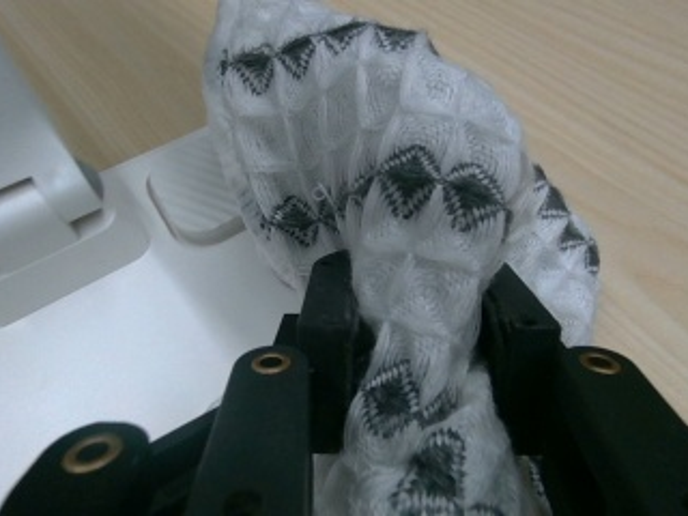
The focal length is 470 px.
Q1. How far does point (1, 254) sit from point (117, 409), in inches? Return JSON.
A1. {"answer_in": 1.9}

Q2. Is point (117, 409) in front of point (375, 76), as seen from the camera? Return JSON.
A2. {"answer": false}

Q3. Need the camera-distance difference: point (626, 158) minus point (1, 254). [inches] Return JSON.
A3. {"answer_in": 2.4}

